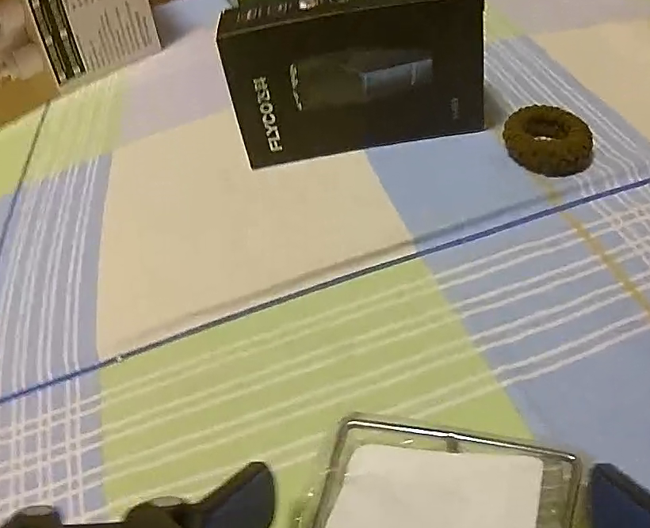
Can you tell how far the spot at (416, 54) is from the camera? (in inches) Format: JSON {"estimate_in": 10.8}
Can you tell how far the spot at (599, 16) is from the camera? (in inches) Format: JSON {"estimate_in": 16.1}
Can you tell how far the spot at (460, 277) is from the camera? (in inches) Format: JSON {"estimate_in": 9.4}
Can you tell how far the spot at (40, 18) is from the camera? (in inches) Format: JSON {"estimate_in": 15.8}
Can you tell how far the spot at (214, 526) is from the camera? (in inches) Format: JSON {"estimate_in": 4.3}
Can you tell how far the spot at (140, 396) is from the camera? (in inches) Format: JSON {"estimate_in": 8.8}
